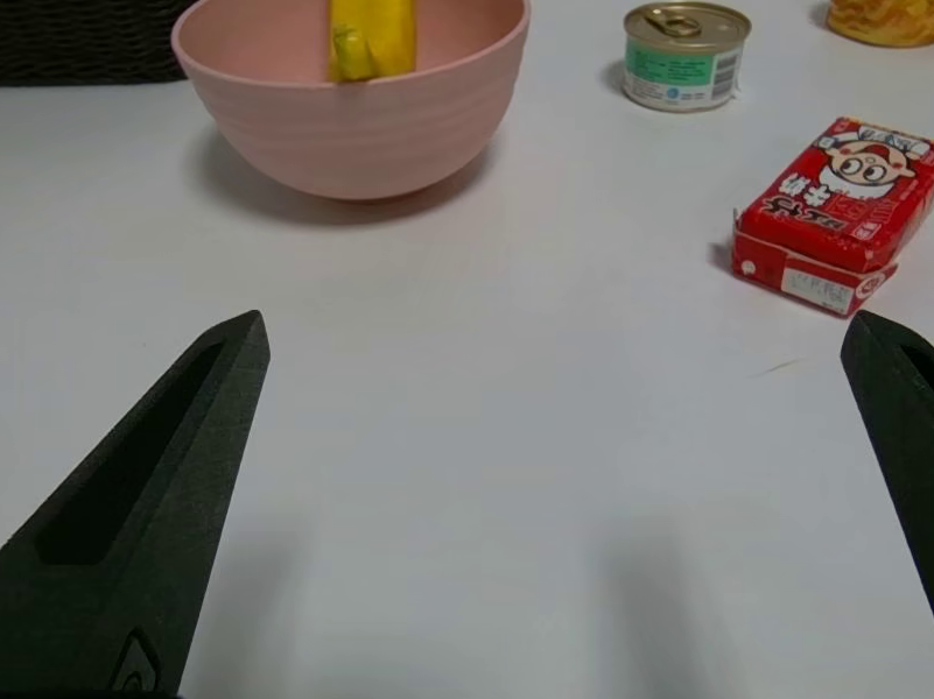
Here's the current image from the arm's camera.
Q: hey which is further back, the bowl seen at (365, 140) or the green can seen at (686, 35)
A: The green can.
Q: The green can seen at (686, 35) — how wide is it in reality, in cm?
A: Roughly 5.8 cm.
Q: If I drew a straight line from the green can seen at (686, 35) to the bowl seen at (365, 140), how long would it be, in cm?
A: Roughly 19.6 cm.
